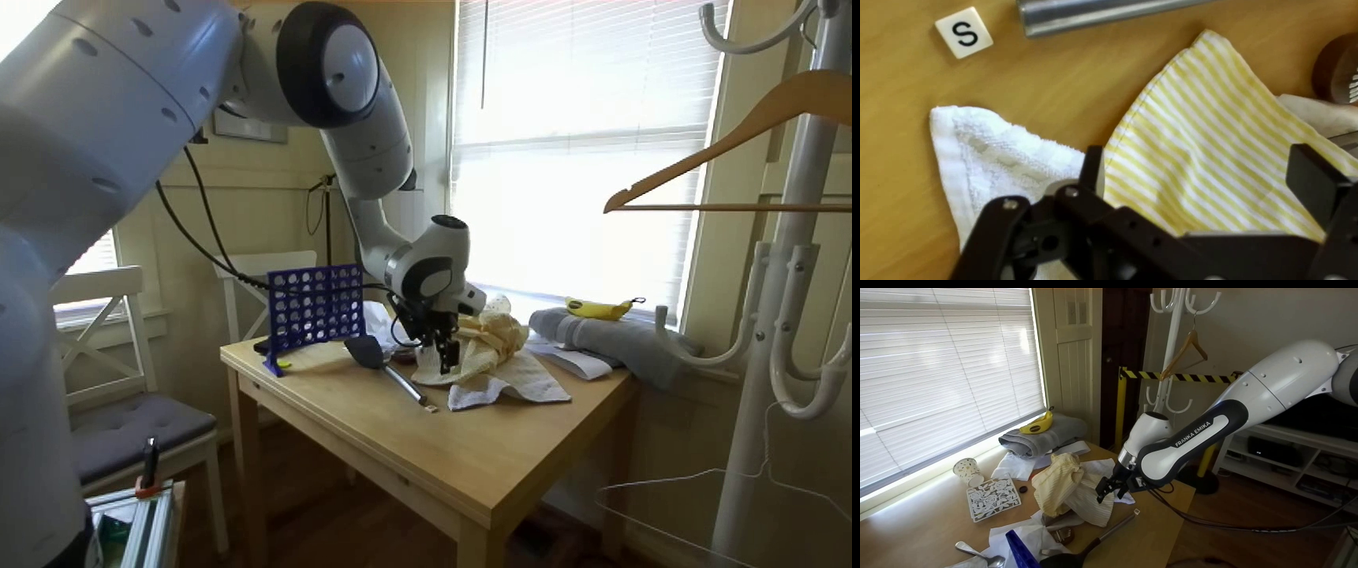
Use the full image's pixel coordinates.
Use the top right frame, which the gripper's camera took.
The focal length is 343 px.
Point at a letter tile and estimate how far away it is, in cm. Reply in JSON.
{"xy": [963, 33], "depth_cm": 15.9}
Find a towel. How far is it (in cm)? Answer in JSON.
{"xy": [1206, 130], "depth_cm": 22.2}
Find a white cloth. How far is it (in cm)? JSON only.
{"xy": [1009, 159], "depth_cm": 18.2}
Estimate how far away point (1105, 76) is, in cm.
19.8
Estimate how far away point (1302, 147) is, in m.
0.151
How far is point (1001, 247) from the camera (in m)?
0.089
